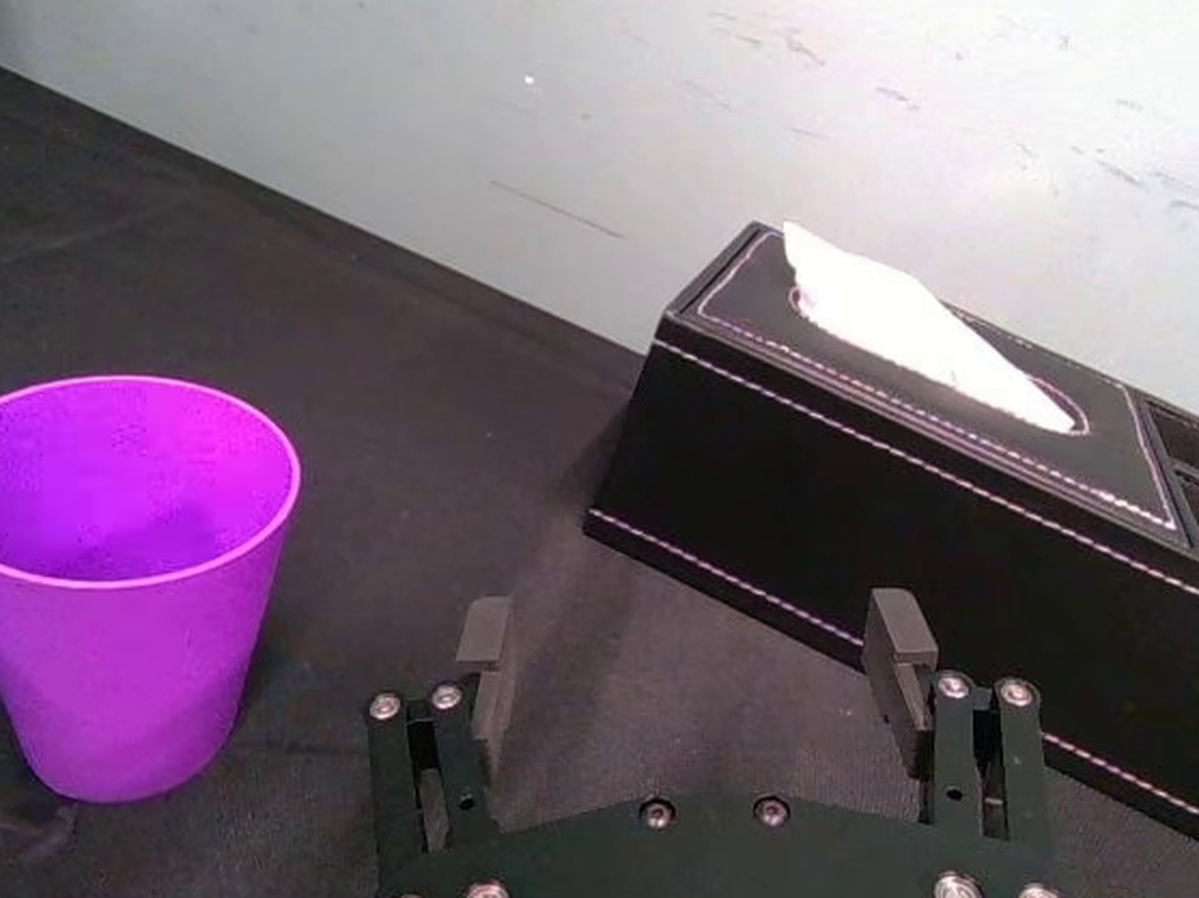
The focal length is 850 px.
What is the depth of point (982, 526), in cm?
25.7
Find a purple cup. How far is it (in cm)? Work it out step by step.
Location: (115, 507)
Edges: (120, 377), (120, 800)
Span in pixels = 800 - 377 = 423 px
Physical span ~ 9.4 cm
Distance = focal length * physical span / span in pixels = 850 * 9.4 / 423 = 18.9 cm
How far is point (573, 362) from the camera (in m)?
0.411
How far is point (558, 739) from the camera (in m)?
0.241
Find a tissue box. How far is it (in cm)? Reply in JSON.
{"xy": [1124, 563], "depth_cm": 24.7}
